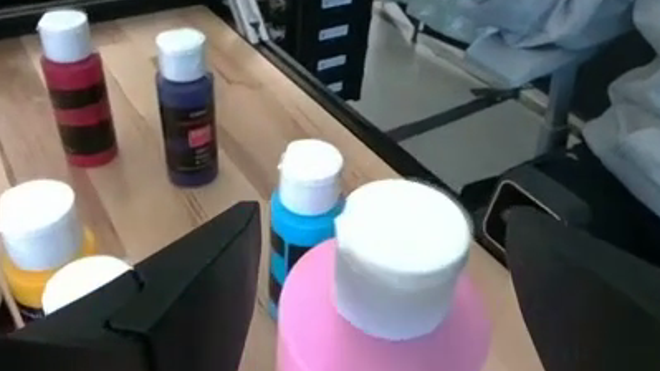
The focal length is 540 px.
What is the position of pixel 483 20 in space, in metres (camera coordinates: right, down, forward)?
(0.187, -0.201, 0.635)

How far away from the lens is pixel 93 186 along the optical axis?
1.138 feet

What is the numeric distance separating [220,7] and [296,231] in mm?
407

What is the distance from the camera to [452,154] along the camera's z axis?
1689 mm

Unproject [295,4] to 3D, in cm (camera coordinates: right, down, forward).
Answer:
(-4.2, -21.7, 62.7)

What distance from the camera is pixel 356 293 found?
0.110m

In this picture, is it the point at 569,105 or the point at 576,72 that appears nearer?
the point at 576,72

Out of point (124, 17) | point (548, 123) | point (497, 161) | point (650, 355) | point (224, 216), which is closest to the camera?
point (650, 355)

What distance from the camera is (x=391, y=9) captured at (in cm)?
238.5

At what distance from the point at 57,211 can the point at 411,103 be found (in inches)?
69.96

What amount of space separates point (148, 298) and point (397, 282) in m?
0.050

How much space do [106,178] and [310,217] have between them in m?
0.185

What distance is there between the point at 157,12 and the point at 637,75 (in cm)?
55.2

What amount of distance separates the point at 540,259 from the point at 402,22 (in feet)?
7.802

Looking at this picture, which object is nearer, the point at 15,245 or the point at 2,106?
the point at 15,245

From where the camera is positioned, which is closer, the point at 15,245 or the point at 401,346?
the point at 401,346

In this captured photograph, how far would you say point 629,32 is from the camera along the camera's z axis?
0.690 metres

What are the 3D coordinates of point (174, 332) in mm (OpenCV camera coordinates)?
(-18, 17, 65)

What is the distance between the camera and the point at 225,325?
8.4 centimetres

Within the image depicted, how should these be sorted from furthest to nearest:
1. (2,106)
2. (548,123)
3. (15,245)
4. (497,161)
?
(497,161), (548,123), (2,106), (15,245)

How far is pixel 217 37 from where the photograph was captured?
0.519 m

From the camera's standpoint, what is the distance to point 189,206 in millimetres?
341

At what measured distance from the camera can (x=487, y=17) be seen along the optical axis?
0.624 m
